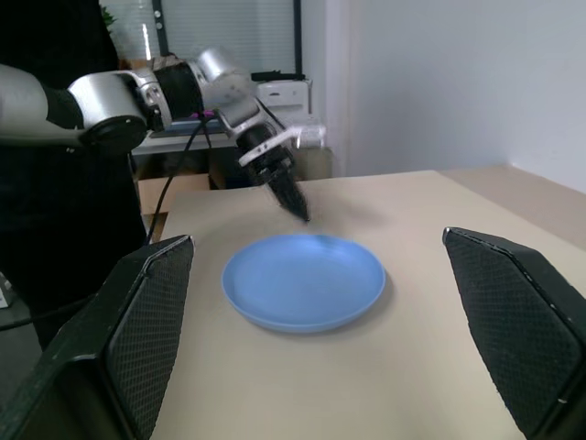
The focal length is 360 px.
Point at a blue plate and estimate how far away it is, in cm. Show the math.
Pixel: (289, 283)
Edges: (222, 284), (384, 284)
Apparent size = 384 − 222 = 162 px
Real size ≈ 16.7 cm
Distance from the camera = focal length × real size ÷ apparent size = 360 × 16.7 ÷ 162 = 37.1 cm
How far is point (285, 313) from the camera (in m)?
0.35
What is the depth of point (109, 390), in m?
0.06
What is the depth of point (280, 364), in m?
0.29
